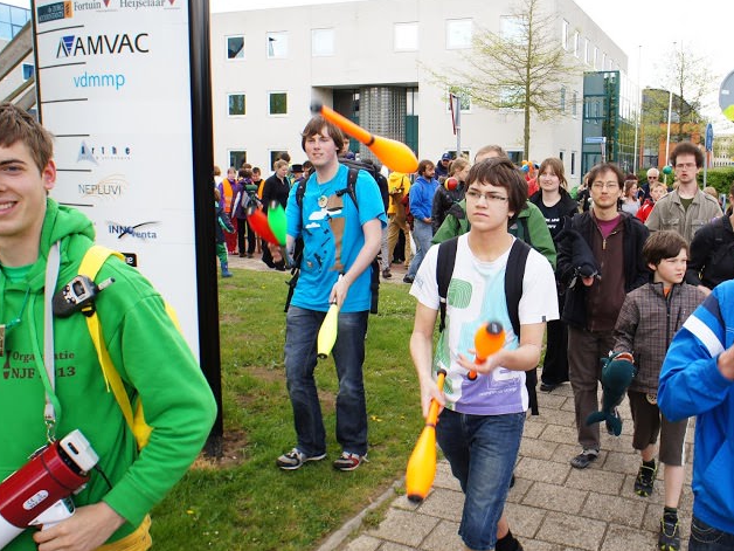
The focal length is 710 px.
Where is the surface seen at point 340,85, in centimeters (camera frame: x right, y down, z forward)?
(-144, -1053, 3959)

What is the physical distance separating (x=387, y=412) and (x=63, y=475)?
14.1ft

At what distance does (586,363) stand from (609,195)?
1.22 m

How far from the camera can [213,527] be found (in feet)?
13.2

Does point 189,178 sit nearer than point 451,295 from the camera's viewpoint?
No

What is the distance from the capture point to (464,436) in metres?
3.19

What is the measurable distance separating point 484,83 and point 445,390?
111ft

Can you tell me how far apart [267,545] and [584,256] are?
2817mm

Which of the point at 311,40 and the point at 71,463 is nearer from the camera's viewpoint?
the point at 71,463

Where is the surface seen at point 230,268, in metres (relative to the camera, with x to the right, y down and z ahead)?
(-2.81, -0.15, 14.95)

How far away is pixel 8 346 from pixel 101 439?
13.8 inches

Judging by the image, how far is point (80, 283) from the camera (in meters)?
1.93

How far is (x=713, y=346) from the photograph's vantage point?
2.22m

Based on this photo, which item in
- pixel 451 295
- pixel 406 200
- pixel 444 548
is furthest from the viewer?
pixel 406 200

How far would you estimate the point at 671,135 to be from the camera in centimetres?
4495

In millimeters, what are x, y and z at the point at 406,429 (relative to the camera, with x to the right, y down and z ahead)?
(309, 1208, 5556)

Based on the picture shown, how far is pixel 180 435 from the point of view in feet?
6.40

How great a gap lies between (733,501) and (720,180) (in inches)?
1359

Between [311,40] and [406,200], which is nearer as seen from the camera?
[406,200]

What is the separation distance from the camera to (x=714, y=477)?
7.31 feet

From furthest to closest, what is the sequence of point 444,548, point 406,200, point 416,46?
point 416,46 > point 406,200 > point 444,548

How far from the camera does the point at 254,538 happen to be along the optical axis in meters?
3.93

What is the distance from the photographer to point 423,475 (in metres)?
2.32
